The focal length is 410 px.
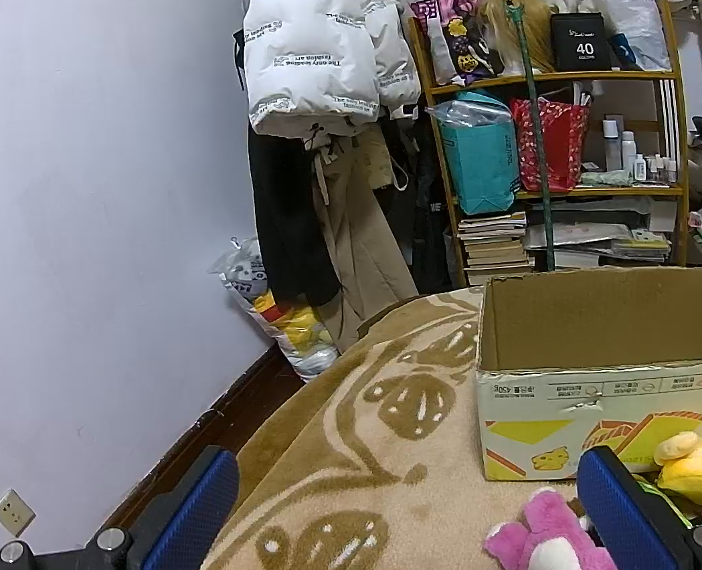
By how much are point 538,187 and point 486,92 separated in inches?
11.54

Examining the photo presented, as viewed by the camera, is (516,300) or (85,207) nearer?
(516,300)

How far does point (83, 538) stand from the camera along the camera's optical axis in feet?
2.39

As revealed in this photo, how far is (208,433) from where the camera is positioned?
3.635ft

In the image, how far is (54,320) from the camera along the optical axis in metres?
0.78

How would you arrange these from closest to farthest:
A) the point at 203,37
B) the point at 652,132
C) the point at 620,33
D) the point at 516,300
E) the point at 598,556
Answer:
the point at 598,556 < the point at 516,300 < the point at 620,33 < the point at 652,132 < the point at 203,37

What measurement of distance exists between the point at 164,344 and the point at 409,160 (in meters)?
0.90

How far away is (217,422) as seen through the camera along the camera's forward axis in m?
1.14

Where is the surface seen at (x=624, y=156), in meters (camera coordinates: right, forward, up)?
(0.755, 0.947, 0.394)

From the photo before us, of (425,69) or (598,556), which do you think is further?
(425,69)

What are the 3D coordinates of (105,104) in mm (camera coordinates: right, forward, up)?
(-656, 871, 486)

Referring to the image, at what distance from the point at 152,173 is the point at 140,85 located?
0.27m

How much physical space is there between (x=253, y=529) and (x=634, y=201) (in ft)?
3.91

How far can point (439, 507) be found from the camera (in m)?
0.28

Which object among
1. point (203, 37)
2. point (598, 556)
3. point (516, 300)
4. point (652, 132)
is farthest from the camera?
point (203, 37)

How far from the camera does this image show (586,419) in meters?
0.23

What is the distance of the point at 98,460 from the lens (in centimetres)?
82.6

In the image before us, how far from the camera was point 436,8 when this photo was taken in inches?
34.04

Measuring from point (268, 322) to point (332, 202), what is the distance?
0.38 metres

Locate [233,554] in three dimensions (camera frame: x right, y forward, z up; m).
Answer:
(-0.110, 0.292, -0.226)

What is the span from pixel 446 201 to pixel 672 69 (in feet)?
2.54

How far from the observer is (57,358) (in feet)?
2.57

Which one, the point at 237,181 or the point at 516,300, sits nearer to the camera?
the point at 516,300
